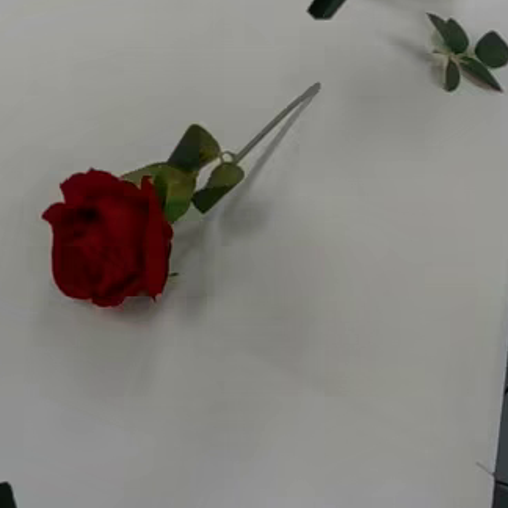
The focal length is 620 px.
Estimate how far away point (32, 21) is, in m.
0.506
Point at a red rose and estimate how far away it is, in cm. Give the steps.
Location: (104, 239)
Edge pixels: (97, 172), (121, 301)
Span in the image = √((121 - 97)² + (301 - 172)²) = 131 px
Real span ≈ 7.6 cm
Distance = focal length · real span / span in the image = 620 · 7.6 / 131 = 36.0 cm
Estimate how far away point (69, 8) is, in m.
0.530
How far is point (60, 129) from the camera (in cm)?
45.4
